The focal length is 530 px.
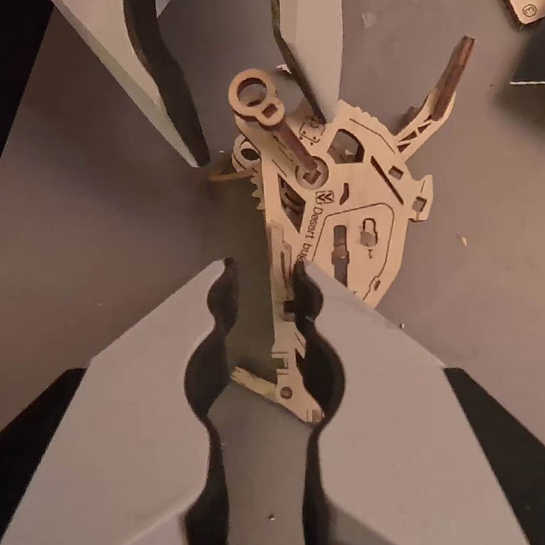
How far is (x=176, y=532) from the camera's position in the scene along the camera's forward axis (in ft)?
0.213

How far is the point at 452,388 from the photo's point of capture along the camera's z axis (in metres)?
0.089

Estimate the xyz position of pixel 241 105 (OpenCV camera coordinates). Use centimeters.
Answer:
(-0.8, -4.3, 14.4)

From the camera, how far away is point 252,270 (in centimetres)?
20.7

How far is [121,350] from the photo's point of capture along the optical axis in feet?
0.318

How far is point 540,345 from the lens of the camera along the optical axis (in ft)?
0.629

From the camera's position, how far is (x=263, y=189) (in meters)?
0.157

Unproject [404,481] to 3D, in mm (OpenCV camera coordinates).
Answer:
(18, 29, 72)

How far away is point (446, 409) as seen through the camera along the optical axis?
8.5 cm

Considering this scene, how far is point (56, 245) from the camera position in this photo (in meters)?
0.216

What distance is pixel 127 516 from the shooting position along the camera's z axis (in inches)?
2.60
